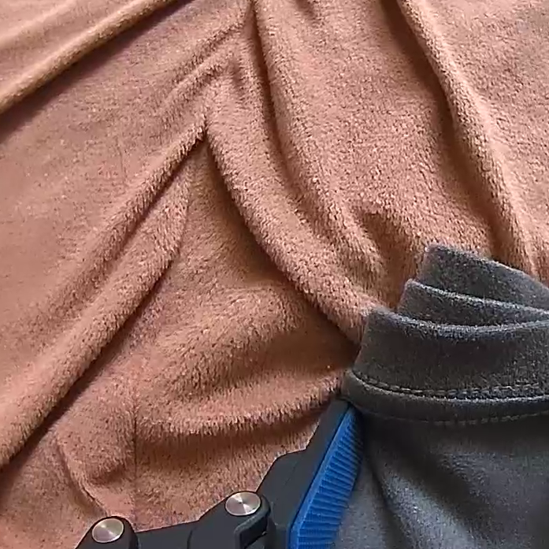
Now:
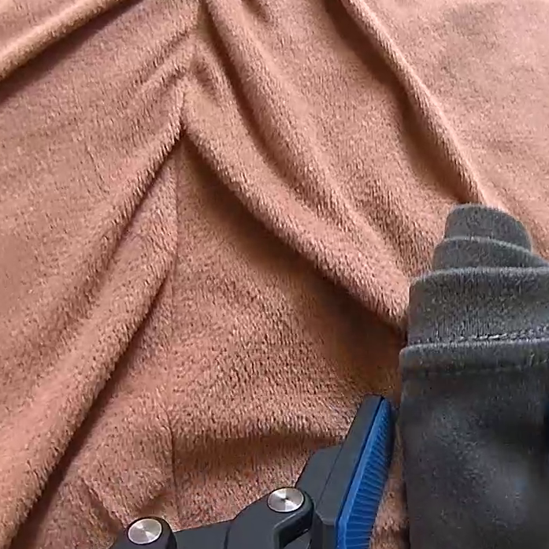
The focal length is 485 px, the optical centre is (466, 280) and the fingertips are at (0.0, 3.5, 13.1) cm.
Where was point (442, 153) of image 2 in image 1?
[475, 169]
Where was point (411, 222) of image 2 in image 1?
[422, 243]
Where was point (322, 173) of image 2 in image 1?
[327, 185]
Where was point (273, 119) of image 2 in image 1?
[289, 125]
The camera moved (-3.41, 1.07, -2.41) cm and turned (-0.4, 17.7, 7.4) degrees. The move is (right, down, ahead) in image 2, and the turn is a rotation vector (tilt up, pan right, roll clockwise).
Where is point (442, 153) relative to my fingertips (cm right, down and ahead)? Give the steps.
Match in image 1: (475, 169)
Lens distortion: small
Corrected for the turn = (475, 169) rotated by (0.4, -17.7, -7.4) degrees = (306, 170)
Shift in x = 306 - 442 = -136 px
Pixels from centre = 306 - 466 = -160 px
Depth = (focal length * move right - pixels from centre * move ahead) / shift = (485 * (-3.41) - (-160) * (-2.41)) / (-136) = (-1653.85 - 385.6) / (-136) = -2039.45 / (-136) = 15.0 cm
Right of the camera = (x - centre x) * depth / focal length = (442 - 466) * 15.0 / 485 = -0.7 cm
Down from the camera = (y - centre y) * depth / focal length = (153 - 280) * 15.0 / 485 = -3.9 cm
Offset = (right, down, depth) - fingertips = (-0.7, -3.9, 15.0) - (0.0, 3.5, 13.1) = (-0.7, -7.4, 1.9) cm
Between the fingers? no
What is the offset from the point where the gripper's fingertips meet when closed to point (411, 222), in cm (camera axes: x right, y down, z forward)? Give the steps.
Match in image 1: (422, 243)
Lens distortion: small
Corrected for the turn = (422, 243) rotated by (0.4, -17.7, -7.4) degrees = (256, 253)
Shift in x = 256 - 411 = -155 px
Pixels from centre = 256 - 466 = -210 px
Depth = (focal length * move right - pixels from centre * move ahead) / shift = (485 * (-3.41) - (-210) * (-2.41)) / (-155) = (-1653.85 - 506.1) / (-155) = -2159.95 / (-155) = 13.9 cm
Right of the camera = (x - centre x) * depth / focal length = (411 - 466) * 13.9 / 485 = -1.6 cm
Down from the camera = (y - centre y) * depth / focal length = (222 - 280) * 13.9 / 485 = -1.7 cm
Offset = (right, down, depth) - fingertips = (-1.6, -1.7, 13.9) - (0.0, 3.5, 13.1) = (-1.6, -5.2, 0.8) cm
Between the fingers? no
